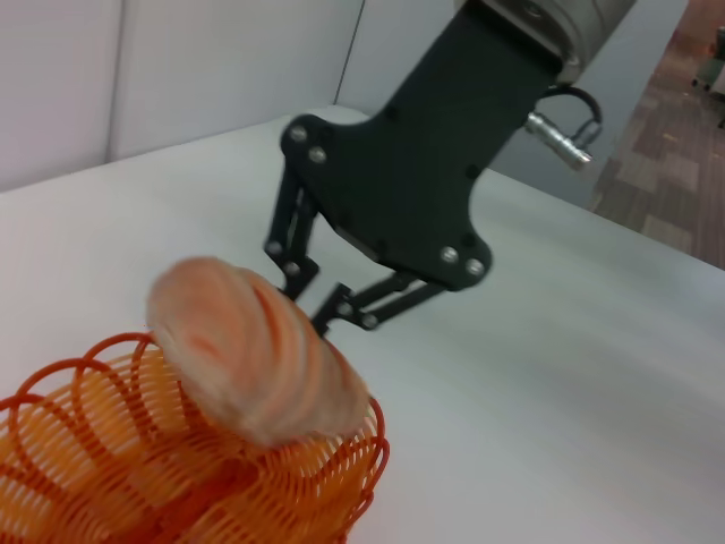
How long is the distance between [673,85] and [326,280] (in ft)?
18.632

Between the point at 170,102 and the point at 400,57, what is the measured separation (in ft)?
1.129

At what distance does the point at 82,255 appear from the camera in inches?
16.98

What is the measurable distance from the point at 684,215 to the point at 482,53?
299.3 cm

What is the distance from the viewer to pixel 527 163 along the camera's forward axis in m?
0.823

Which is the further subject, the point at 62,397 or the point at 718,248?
the point at 718,248

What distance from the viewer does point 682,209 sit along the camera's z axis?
295.5 centimetres

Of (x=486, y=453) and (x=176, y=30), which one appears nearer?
(x=486, y=453)

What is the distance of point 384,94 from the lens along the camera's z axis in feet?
2.809

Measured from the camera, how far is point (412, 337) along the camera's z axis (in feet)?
1.500

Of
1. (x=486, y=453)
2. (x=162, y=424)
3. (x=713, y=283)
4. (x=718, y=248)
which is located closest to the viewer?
(x=162, y=424)

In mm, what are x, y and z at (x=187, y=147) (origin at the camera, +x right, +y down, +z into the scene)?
(-151, -115, 622)

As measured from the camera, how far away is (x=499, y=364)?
1.508 ft

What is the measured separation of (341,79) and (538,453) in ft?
1.967

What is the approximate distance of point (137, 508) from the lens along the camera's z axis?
28.0 centimetres

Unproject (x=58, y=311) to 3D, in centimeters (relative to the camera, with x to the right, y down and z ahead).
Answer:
(-16.2, 1.9, 38.0)

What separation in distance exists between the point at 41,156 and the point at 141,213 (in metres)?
0.077

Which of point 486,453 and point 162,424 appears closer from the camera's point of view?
point 162,424

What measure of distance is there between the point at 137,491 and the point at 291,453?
70 millimetres

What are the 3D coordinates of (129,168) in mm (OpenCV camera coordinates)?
(-180, -86, 553)

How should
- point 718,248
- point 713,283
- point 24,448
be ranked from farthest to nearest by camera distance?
1. point 718,248
2. point 713,283
3. point 24,448

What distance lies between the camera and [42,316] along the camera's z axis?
371 mm

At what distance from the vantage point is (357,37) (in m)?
0.840
